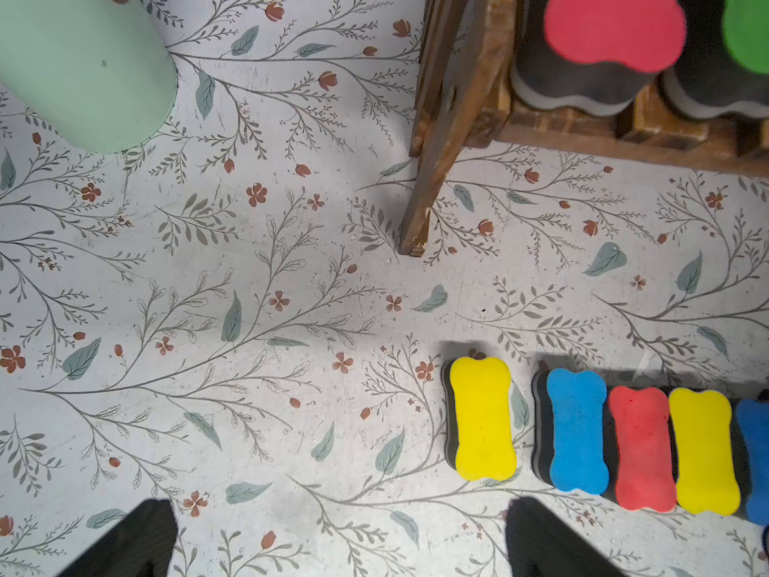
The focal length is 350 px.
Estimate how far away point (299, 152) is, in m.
0.274
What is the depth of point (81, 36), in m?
0.200
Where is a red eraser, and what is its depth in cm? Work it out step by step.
Position in the image: (631, 33)
Edges: (546, 36), (685, 36)
Apparent size = 685 - 546 = 139 px
Real size ≈ 3.6 cm
Depth = focal length · real size / apparent size = 350 · 3.6 / 139 = 9.1 cm
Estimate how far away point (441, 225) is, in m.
0.264
